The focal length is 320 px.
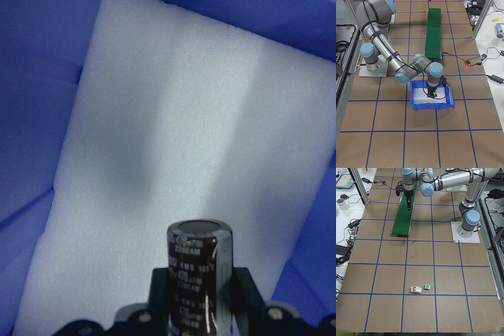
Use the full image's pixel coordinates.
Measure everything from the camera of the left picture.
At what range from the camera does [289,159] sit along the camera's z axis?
9.49 inches

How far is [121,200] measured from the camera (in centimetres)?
24.9

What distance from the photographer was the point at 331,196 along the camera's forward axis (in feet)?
0.746

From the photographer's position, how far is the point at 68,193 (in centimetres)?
24.9

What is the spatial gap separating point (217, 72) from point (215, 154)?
5.9 centimetres

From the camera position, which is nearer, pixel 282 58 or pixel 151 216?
pixel 282 58

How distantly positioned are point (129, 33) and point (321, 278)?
213mm

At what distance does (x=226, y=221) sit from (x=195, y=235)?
124mm

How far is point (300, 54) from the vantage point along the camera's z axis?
0.744 ft

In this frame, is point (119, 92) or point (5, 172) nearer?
point (5, 172)

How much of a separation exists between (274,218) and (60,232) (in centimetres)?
16.7

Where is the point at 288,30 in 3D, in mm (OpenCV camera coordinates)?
(79, -91, 209)

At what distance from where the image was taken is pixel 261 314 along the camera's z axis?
0.113 meters

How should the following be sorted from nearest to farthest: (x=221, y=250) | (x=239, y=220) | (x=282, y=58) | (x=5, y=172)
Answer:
(x=221, y=250)
(x=5, y=172)
(x=282, y=58)
(x=239, y=220)

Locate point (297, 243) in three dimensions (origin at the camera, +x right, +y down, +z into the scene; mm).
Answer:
(102, 60, 253)

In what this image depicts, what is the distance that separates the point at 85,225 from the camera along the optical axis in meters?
0.254

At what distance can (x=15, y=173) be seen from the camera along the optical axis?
0.575 feet

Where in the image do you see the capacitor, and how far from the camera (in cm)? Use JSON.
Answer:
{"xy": [199, 255], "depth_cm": 13.1}
